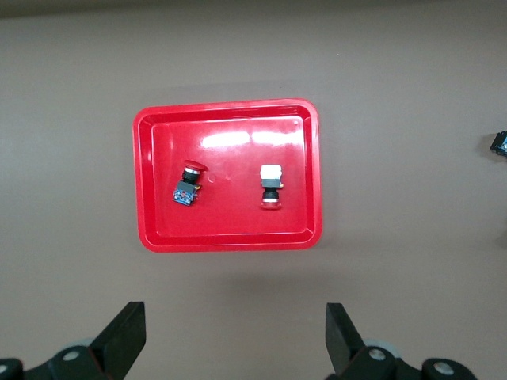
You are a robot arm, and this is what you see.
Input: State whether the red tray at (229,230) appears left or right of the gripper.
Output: Left
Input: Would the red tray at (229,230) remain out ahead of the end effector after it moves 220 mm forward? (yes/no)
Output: Yes
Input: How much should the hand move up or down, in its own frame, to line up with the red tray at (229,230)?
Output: Down by 44 mm
